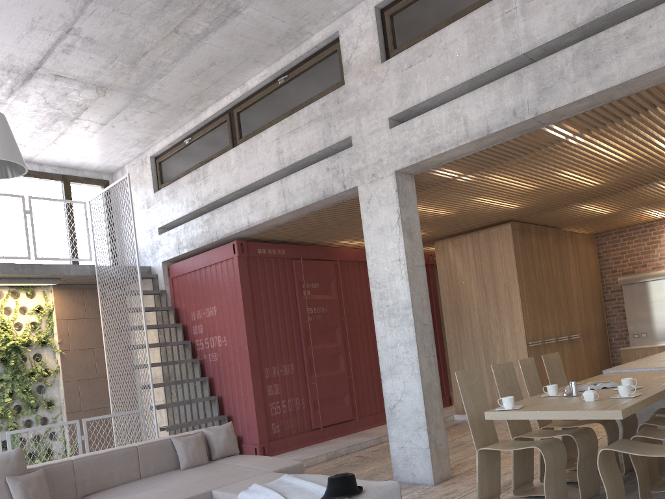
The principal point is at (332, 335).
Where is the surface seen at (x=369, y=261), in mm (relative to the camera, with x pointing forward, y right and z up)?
(6205, 407, 804)

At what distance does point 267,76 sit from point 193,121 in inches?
68.1

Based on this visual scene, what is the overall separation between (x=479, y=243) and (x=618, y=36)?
5309mm

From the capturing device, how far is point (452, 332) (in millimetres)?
10058

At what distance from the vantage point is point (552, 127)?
16.9 ft

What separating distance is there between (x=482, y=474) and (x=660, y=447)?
136cm

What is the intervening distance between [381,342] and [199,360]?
11.9ft

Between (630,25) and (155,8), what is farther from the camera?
(155,8)

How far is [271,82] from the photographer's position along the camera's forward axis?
286 inches

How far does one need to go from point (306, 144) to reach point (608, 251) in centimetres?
799

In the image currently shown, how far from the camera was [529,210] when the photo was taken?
870 centimetres

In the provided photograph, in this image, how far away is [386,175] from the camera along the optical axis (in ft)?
19.6

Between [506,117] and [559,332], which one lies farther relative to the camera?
[559,332]

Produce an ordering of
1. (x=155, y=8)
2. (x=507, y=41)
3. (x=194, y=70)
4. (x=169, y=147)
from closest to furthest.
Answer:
(x=507, y=41), (x=155, y=8), (x=194, y=70), (x=169, y=147)

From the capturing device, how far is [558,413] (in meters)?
4.01

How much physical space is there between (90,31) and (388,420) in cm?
518

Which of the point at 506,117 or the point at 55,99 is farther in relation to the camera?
the point at 55,99

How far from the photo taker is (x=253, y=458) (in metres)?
5.87

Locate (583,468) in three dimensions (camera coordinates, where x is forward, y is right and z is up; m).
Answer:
(4.70, 2.07, -1.10)

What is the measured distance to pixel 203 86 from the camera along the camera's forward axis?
745 cm

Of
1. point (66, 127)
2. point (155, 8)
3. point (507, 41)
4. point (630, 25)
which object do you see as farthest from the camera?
point (66, 127)

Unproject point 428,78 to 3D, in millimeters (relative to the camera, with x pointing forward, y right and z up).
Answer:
(5539, 932, 2493)

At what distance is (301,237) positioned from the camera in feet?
28.4
